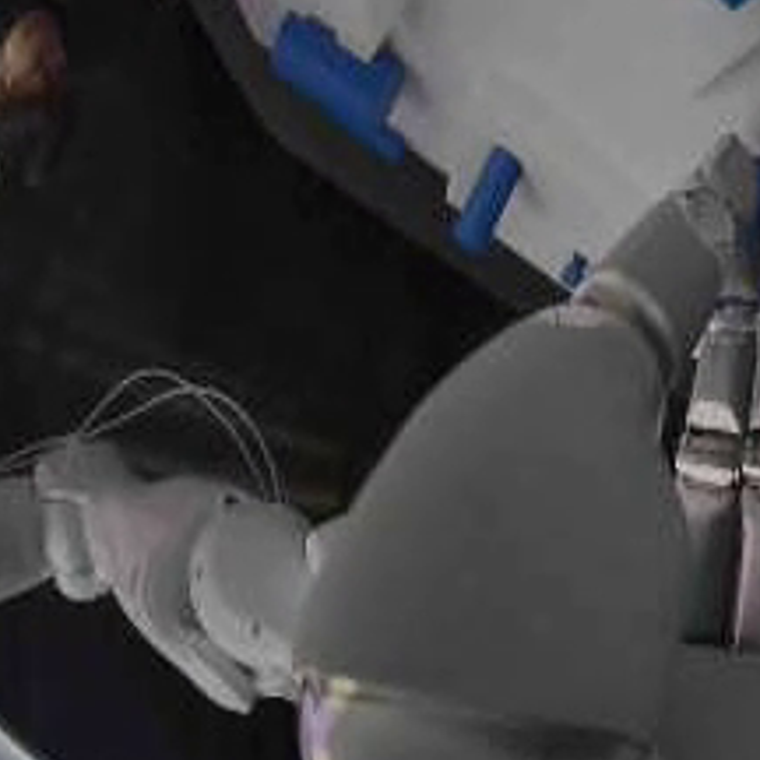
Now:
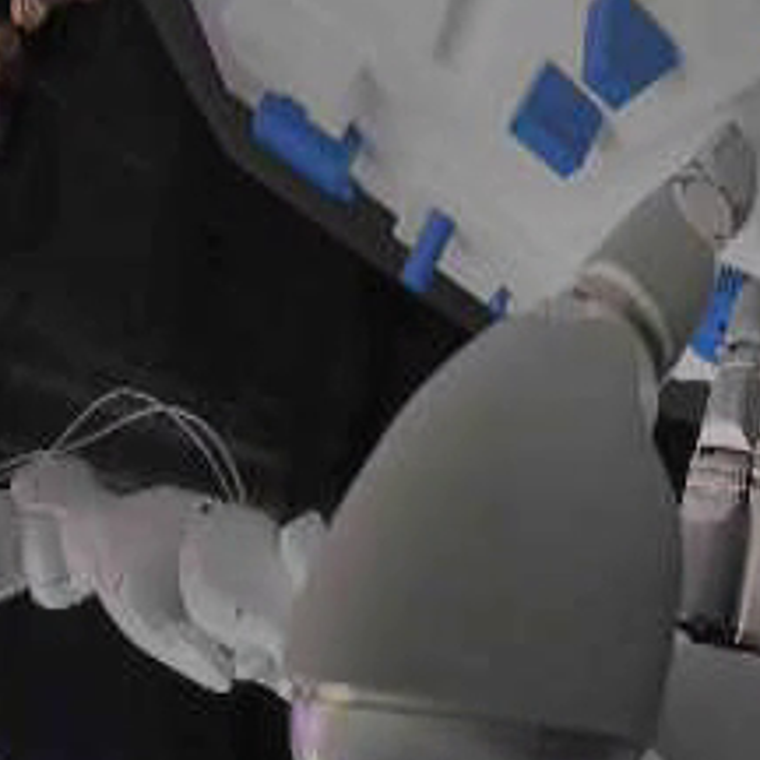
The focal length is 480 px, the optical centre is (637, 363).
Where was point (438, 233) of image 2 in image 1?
[496, 190]
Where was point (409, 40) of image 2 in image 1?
out of view
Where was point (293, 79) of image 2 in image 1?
out of view
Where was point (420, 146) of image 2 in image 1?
[480, 63]
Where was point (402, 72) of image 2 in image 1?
out of view
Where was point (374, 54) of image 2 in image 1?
out of view
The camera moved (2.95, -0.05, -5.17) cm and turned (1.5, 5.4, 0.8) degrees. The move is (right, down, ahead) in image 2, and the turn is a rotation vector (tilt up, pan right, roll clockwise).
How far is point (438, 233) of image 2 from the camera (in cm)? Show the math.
In image 1: (496, 190)
Lens distortion: too large to triangulate
Depth by eye ≈ 23.6 cm
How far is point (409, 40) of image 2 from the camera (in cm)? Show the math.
In image 1: out of view, so can't triangulate
Depth by eye ≈ 13.2 cm
